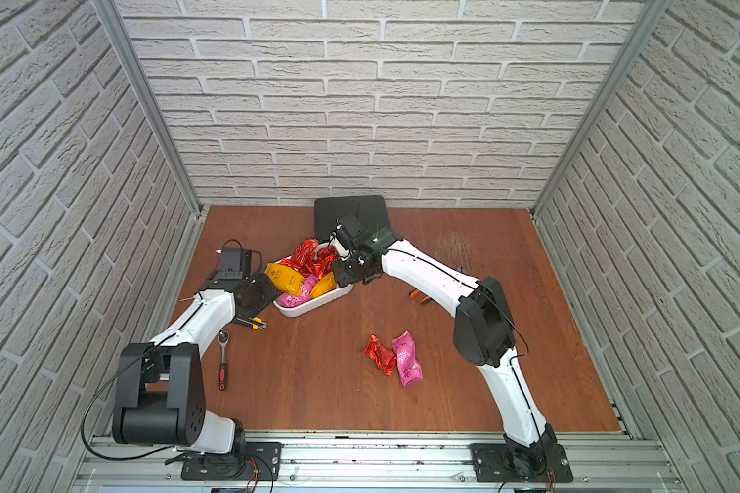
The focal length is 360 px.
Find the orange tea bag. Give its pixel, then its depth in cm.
(290, 282), 95.3 cm
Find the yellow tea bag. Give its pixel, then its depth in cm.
(326, 284), 97.2 cm
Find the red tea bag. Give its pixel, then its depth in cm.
(382, 355), 87.1 cm
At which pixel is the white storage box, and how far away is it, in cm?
(290, 310), 94.1 cm
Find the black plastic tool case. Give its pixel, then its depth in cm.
(371, 211), 120.6 cm
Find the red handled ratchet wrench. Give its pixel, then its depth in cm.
(223, 337), 91.9 cm
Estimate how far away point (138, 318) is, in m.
0.94
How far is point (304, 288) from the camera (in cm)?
98.4
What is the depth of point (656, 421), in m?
0.80
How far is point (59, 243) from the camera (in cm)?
67.5
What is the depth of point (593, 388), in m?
0.86
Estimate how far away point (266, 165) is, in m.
1.14
